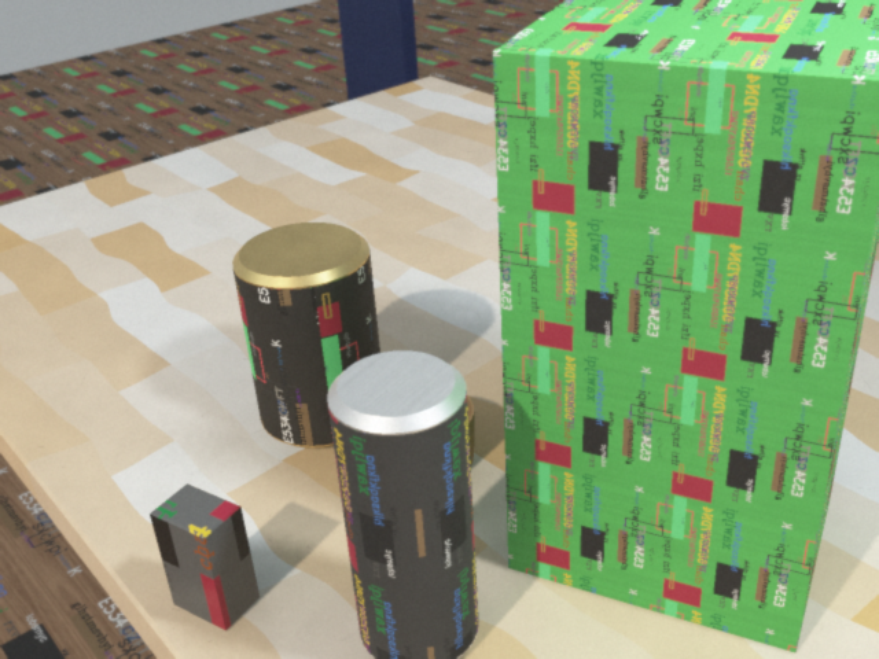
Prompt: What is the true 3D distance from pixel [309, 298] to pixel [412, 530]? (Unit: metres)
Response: 0.170

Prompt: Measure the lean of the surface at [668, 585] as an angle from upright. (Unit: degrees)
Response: 0

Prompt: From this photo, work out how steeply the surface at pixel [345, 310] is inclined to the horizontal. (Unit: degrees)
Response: 90

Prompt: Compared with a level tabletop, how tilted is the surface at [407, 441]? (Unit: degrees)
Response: 90

